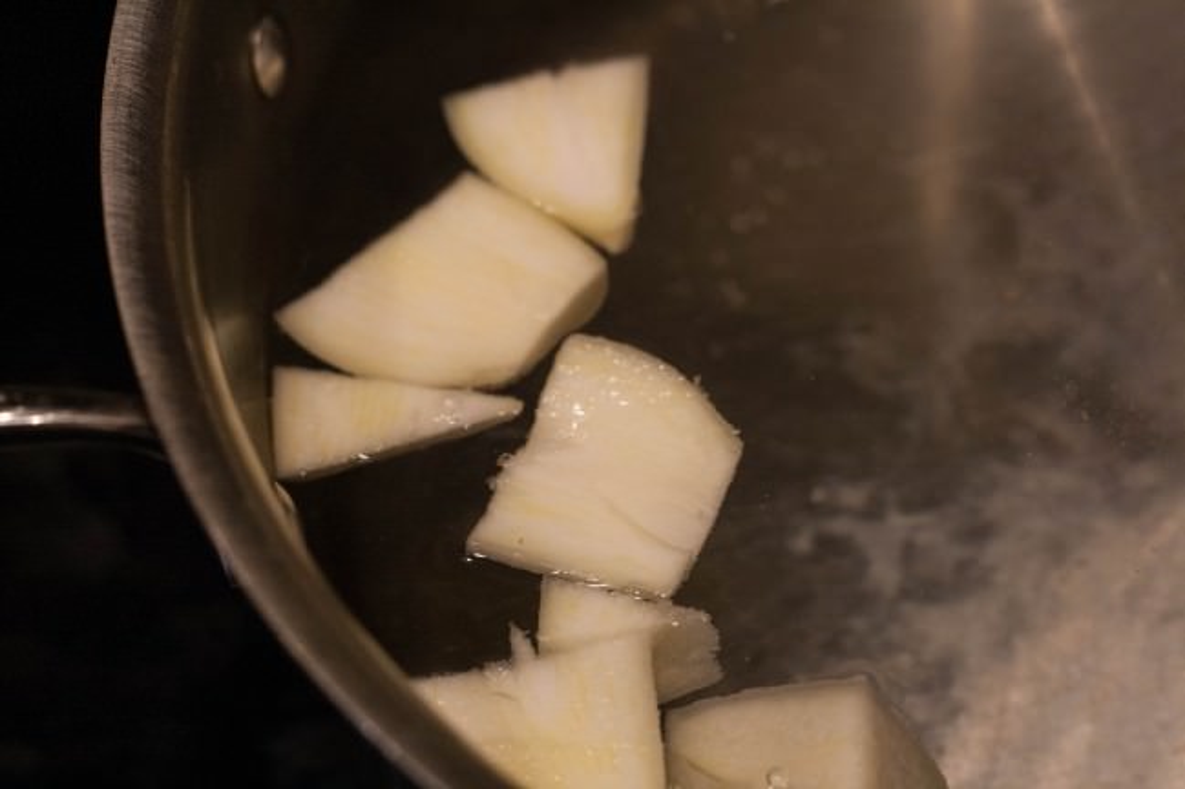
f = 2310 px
Prompt: Where along the depth axis is the white vegetable chunk at pixel <451, 293>, counting from the camera in millimetres? No need to be exact. Reply in plain English.
Response: Roughly 368 millimeters.

Prompt: Where along the depth axis is the point at <245, 179>, counting from the camera in millimetres? No need to be exact. Reply in plain English.
Response: Roughly 367 millimeters.

Prompt: Where along the depth axis is the point at <92, 541>, counting from the camera in millimetres? No need to be exact. Reply in plain English.
Response: Roughly 384 millimeters.

Prompt: Where along the depth axis is the point at <561, 101>, counting from the camera in millimetres? No need to be exact. Reply in plain English.
Response: Roughly 387 millimeters.

Prompt: Where along the depth axis is the point at <459, 232>, counting from the camera in millimetres? No need to be exact. Reply in plain English.
Response: Roughly 373 millimeters.

